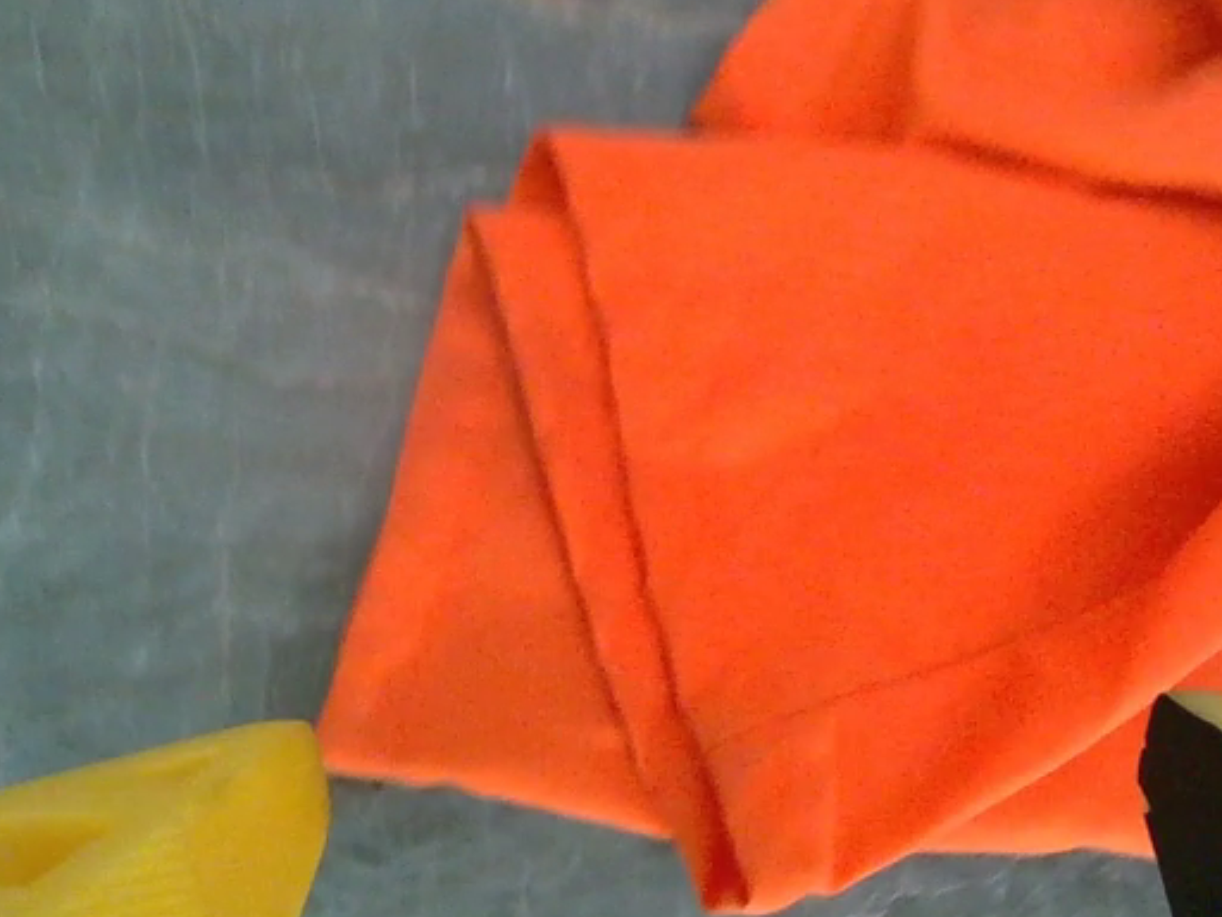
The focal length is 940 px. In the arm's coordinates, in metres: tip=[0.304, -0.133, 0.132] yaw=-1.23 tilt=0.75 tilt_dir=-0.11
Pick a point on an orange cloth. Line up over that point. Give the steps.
Orange cloth: at (949, 406)
Going straight down, the gripper lands at: (543, 673)
Offset right in the picture ≈ 0.092 m
Offset up in the picture ≈ 0.059 m
Picture right, in the arm's axes = (cos(yaw), sin(yaw)) = (cos(-1.23), sin(-1.23)) = (0.334, -0.942)
Picture up, in the arm's axes = (-sin(yaw), cos(yaw)) = (0.942, 0.334)
Move = offset right * picture right + offset up * picture up = 0.092 * (0.334, -0.942) + 0.059 * (0.942, 0.334) = (0.086, -0.067) m
Goal = tip + move = (0.304, -0.133) + (0.086, -0.067) = (0.390, -0.200) m
Length of the move = sqrt(0.086^2 + (-0.067)^2) = 0.109 m
Lined up to begin with (within 0.02 m)? 0.109 >= 0.02, so no
